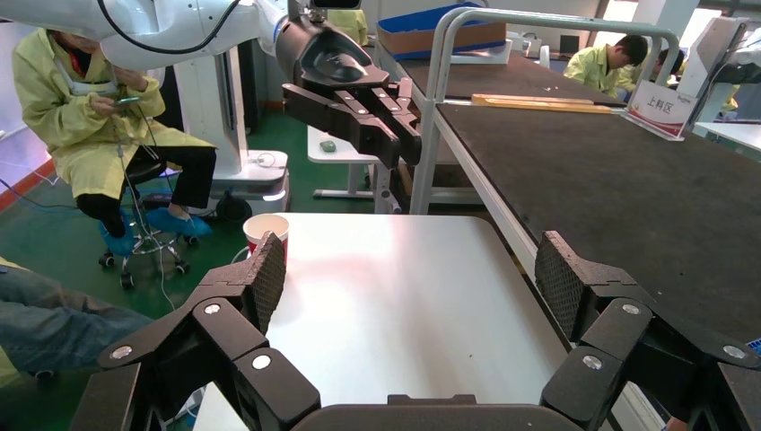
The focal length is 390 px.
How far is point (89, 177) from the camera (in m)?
1.465
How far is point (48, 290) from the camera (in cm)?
126.5
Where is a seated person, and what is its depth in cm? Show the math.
Position in the image: (100, 118)
Endpoints: (58, 172), (160, 84)
Apparent size = sqrt((160 - 58)^2 + (172 - 84)^2) = 135 px
True size ≈ 53.4 cm
Depth = focal length * true size / apparent size = 390 * 53.4 / 135 = 154.3 cm
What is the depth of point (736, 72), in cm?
112.5
